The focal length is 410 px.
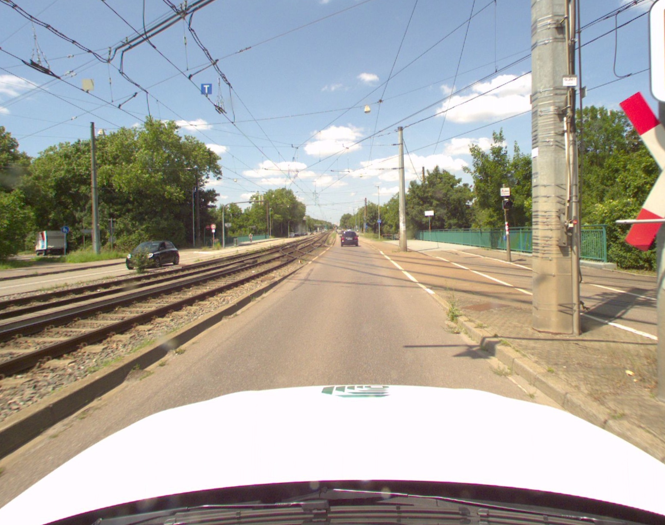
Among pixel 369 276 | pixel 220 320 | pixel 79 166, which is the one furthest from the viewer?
pixel 79 166

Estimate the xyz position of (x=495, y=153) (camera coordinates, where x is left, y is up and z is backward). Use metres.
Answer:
(-9.69, 6.40, -23.64)

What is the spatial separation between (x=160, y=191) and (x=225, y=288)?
47896 millimetres

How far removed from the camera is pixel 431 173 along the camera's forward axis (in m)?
53.5

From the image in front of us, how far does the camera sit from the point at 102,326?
745 centimetres

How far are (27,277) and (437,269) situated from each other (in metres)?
19.8

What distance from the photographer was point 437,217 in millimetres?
55388

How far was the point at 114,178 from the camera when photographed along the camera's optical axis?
54004 millimetres

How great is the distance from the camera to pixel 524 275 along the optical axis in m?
12.3

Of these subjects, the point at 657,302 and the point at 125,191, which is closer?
the point at 657,302

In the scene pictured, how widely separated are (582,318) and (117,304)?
9.29 metres

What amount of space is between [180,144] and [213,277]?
181 ft

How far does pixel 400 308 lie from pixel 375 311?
1.92ft

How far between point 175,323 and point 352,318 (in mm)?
2878

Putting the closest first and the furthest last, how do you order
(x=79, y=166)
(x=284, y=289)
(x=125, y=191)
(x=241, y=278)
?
(x=284, y=289), (x=241, y=278), (x=125, y=191), (x=79, y=166)

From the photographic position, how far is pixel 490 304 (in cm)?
783

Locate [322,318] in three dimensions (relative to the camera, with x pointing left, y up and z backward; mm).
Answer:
(156, -941, -7280)

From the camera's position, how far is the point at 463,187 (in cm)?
5864

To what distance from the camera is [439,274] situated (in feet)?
46.2

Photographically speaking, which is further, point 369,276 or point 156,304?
point 369,276

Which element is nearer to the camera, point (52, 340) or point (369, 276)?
point (52, 340)

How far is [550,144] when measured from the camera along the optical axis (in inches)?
217

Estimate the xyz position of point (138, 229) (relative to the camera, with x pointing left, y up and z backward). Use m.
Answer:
(25.76, 4.48, -56.14)
